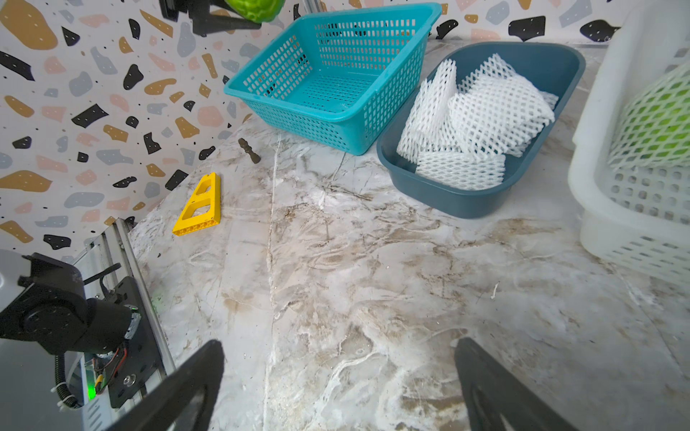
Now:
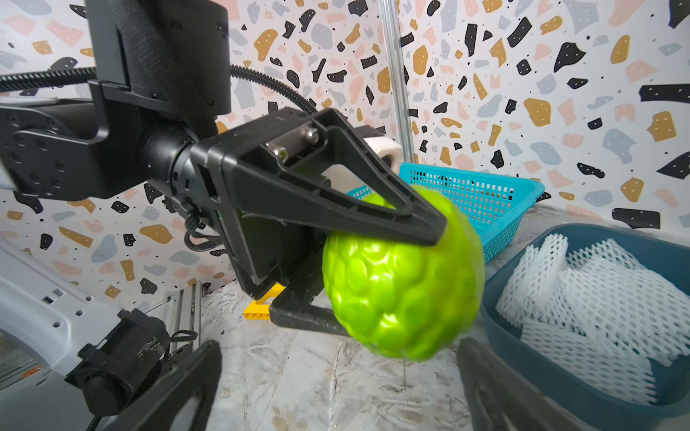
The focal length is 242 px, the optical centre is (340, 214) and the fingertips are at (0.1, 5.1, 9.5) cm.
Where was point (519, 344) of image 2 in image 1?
[412, 176]
